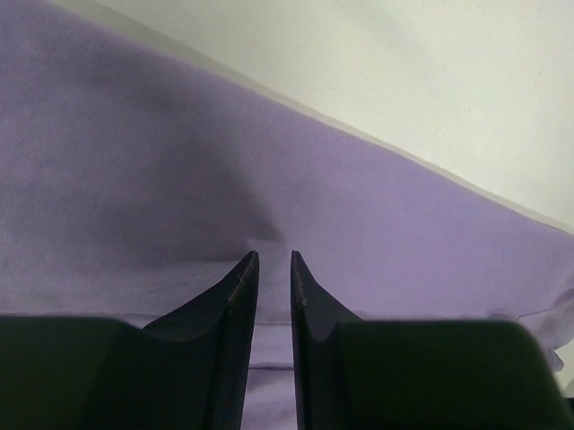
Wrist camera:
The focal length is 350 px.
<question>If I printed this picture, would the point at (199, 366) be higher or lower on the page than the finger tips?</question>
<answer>Lower</answer>
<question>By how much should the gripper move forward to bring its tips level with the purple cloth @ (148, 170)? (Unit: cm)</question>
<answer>~0.7 centimetres</answer>
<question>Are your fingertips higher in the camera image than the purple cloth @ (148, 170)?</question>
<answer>No</answer>
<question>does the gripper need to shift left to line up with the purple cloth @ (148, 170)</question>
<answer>Yes</answer>
